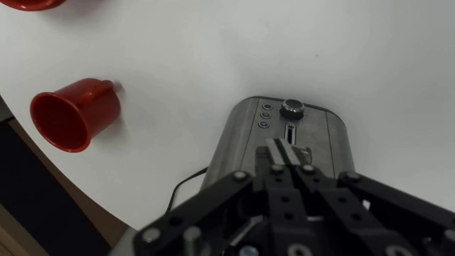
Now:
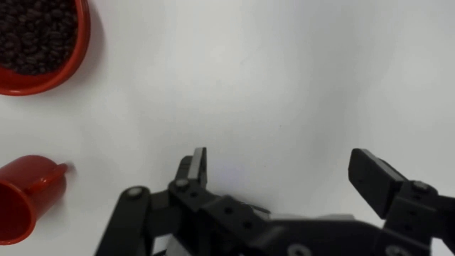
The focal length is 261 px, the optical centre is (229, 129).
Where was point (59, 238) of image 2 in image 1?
[129, 155]
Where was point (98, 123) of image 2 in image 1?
[128, 35]
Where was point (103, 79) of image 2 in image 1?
out of view
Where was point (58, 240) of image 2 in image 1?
[128, 157]
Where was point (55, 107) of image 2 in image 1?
[89, 25]
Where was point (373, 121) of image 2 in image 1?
out of view
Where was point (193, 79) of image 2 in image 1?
out of view
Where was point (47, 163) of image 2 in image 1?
[98, 84]
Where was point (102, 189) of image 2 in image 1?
[150, 105]
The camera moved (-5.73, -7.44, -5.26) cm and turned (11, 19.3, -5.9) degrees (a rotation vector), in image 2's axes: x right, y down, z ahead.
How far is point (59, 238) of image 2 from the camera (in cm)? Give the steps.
In image 1: (129, 155)
Lens distortion: small
With the camera's turn undone = (129, 155) rotated by (-11, -19.3, 5.9) degrees = (-6, 201)
Parallax in x = -6 − 59 = -65 px
Pixels from centre = -6 − 229 = -235 px
Depth = (focal length × move right − pixels from centre × move ahead) / parallax = (261 × (-5.73) − (-235) × (-5.26)) / (-65) = (-1495.53 − 1236.1) / (-65) = -2731.63 / (-65) = 42.0 cm
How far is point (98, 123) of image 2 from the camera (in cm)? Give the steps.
In image 1: (128, 35)
Lens distortion: small
With the camera's turn undone = (128, 35) rotated by (-11, -19.3, 5.9) degrees = (28, 60)
Parallax in x = 28 − 98 = -70 px
Pixels from centre = 28 − 229 = -201 px
Depth = (focal length × move right − pixels from centre × move ahead) / parallax = (261 × (-5.73) − (-201) × (-5.26)) / (-70) = (-1495.53 − 1057.26) / (-70) = -2552.79 / (-70) = 36.5 cm
